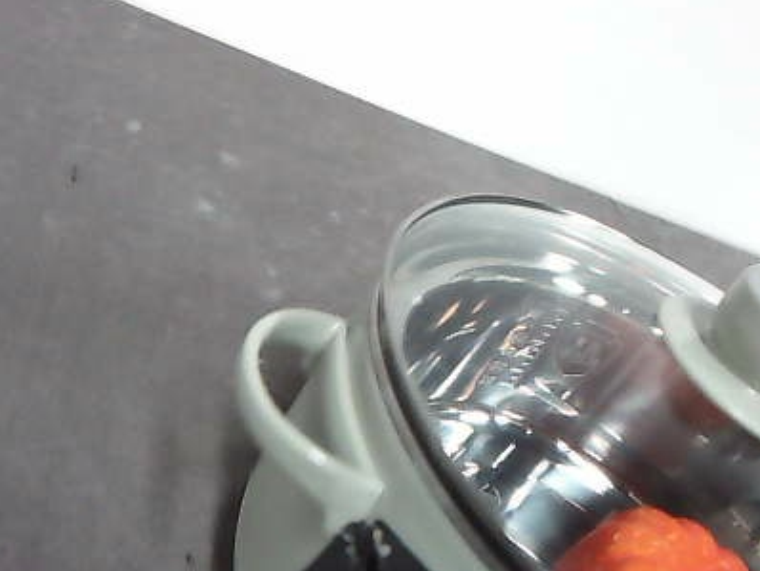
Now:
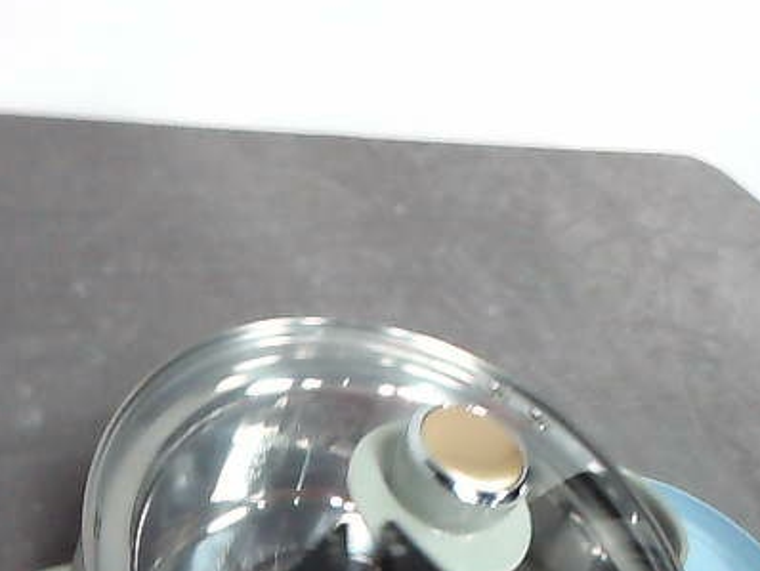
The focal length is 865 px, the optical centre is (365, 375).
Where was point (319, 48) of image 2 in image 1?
[598, 99]
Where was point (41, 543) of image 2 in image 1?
hidden
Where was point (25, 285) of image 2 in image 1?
[290, 197]
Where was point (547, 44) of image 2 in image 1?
out of view
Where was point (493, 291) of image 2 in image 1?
hidden
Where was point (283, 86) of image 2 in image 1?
[552, 127]
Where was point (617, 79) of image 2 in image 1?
out of view
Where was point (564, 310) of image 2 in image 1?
out of view
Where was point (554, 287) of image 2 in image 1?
out of view
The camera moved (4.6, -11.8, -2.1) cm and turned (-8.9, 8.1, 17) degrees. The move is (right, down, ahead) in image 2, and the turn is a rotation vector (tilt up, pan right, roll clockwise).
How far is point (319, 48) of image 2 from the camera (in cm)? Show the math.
In image 1: (598, 99)
Lens distortion: small
Corrected for the turn = (598, 99) rotated by (8.9, -8.1, -17) degrees = (369, -91)
Parallax in y = -91 - 48 = -139 px
Pixels from centre = -91 - 375 = -466 px
Depth = (focal length · move down - pixels from centre · move ahead) / parallax = (865 · (-11.8) - (-466) · (-2.1)) / (-139) = (-10207 - 978.6) / (-139) = -11185.6 / (-139) = 80.5 cm
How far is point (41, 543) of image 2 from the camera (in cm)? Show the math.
In image 1: hidden, so can't triangulate
Depth by eye ≈ 43.7 cm
